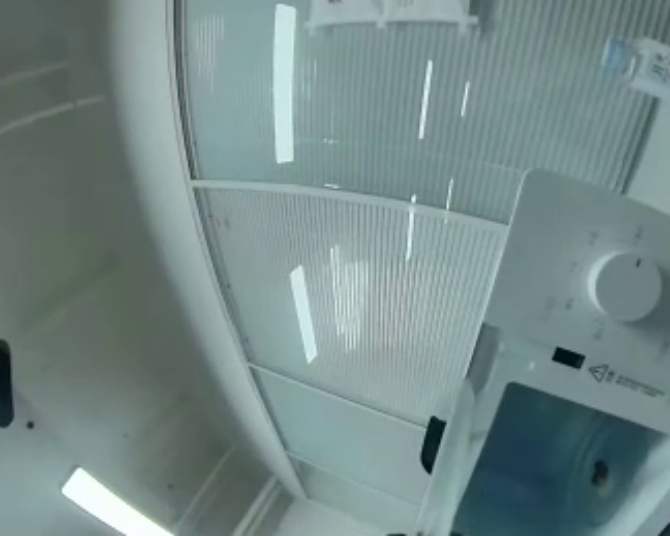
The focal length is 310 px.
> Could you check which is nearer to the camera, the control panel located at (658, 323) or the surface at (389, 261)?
The control panel located at (658, 323).
